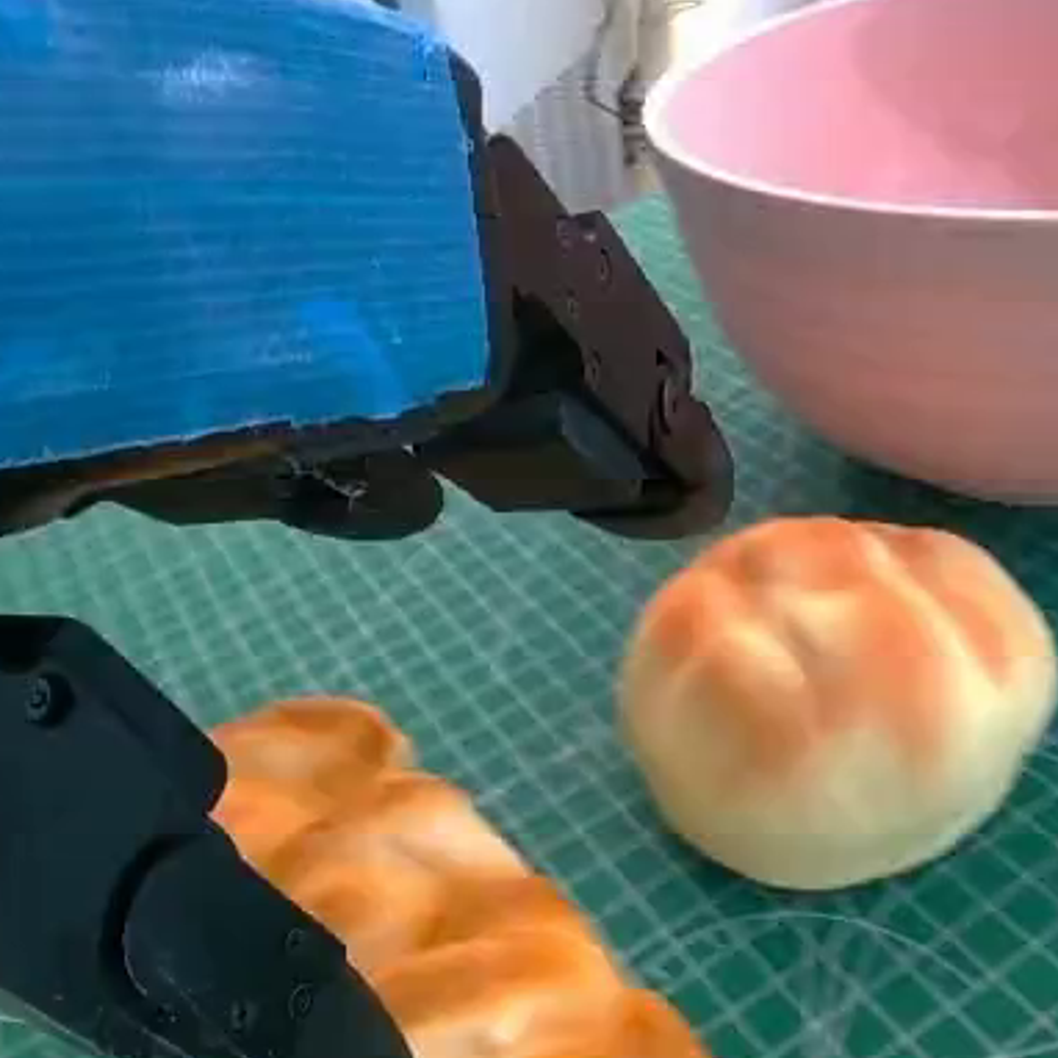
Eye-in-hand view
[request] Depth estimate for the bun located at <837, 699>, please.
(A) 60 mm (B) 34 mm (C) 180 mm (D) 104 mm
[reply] (C) 180 mm
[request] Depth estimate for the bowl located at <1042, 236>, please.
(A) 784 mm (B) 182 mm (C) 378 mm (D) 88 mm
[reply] (B) 182 mm
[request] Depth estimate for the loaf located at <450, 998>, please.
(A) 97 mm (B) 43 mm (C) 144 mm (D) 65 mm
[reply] (C) 144 mm
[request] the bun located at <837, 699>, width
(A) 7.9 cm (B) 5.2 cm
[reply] (A) 7.9 cm
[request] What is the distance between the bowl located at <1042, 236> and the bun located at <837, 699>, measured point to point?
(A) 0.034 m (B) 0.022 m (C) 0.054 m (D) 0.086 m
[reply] (D) 0.086 m
